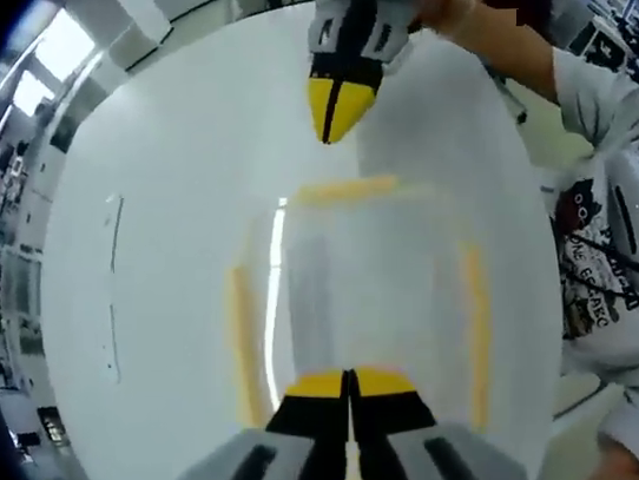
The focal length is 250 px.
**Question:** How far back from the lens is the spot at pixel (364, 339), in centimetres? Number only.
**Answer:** 18.9

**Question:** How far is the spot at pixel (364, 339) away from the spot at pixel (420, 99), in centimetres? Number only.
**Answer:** 26.1

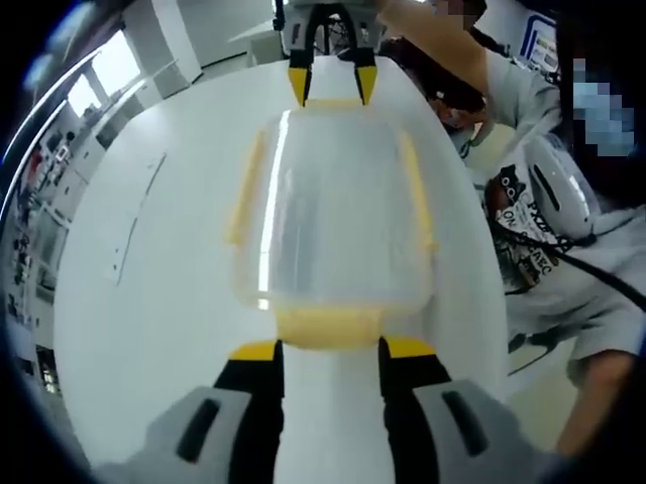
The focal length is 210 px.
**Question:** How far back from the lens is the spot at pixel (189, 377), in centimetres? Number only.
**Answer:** 16.8

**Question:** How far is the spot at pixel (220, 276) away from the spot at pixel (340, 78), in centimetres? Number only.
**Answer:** 49.8

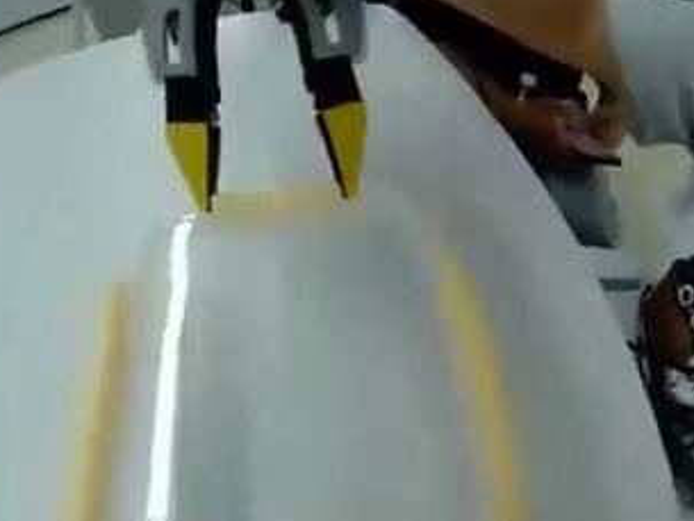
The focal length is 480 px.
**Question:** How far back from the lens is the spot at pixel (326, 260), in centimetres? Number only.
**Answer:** 30.6

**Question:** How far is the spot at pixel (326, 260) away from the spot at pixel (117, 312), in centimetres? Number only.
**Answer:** 13.8

